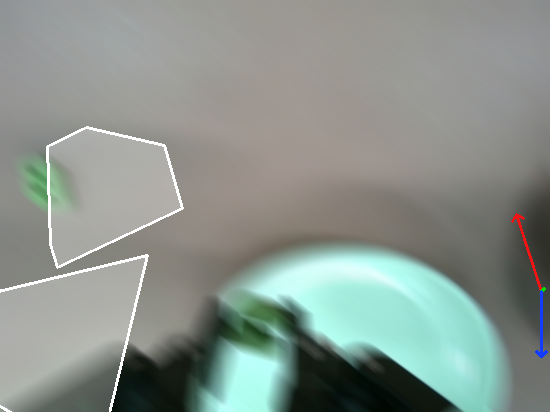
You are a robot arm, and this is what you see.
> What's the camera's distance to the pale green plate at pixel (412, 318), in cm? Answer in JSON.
{"answer_cm": 22.8}
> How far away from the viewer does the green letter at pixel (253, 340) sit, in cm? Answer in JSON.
{"answer_cm": 15.4}
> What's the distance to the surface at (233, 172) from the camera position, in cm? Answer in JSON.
{"answer_cm": 21.8}
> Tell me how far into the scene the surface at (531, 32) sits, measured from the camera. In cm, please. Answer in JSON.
{"answer_cm": 18.0}
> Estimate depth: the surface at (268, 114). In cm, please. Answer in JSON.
{"answer_cm": 20.5}
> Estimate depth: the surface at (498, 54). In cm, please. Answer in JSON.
{"answer_cm": 18.5}
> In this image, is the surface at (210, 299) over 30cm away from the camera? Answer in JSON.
{"answer": false}
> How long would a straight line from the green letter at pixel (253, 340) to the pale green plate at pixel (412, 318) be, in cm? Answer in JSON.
{"answer_cm": 12.8}
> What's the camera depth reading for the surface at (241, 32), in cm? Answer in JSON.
{"answer_cm": 19.4}
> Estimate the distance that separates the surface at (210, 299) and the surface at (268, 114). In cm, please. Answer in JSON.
{"answer_cm": 13.9}
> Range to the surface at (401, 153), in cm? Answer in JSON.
{"answer_cm": 20.4}
